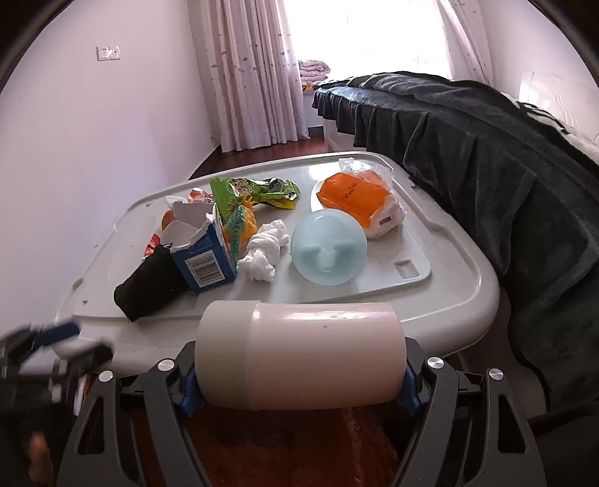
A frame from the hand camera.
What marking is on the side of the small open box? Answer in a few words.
A barcode on white
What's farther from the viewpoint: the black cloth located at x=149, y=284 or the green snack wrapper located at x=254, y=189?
The green snack wrapper
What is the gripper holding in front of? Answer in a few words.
A pale tray table with items
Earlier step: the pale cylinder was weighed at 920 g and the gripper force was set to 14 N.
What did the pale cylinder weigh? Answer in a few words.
920 g
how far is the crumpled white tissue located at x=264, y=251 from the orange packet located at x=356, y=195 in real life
131 mm
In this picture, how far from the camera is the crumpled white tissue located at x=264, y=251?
222 mm
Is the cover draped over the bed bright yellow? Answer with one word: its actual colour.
Black
